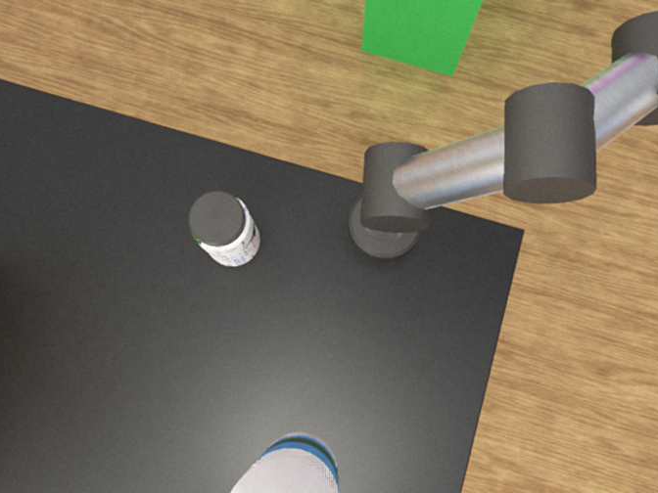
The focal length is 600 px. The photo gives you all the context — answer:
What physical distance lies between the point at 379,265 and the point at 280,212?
0.138 metres

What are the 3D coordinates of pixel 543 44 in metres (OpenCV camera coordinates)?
(0.557, -0.524, 1.552)

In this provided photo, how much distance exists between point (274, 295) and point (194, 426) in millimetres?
175

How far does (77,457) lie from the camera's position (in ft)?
2.255

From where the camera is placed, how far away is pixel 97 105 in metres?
1.526

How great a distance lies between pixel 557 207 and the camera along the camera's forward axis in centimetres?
146.0

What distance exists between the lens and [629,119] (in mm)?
459

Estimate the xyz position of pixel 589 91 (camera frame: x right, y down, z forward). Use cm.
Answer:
(19.0, -11.3, 43.6)

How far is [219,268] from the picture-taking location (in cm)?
73.1

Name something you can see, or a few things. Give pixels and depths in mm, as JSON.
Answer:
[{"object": "jar", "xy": [223, 228], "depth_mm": 622}]

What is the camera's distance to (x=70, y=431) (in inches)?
27.29

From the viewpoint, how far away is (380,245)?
69.9 centimetres

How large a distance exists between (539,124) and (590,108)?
0.044m

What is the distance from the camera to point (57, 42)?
1.563 m
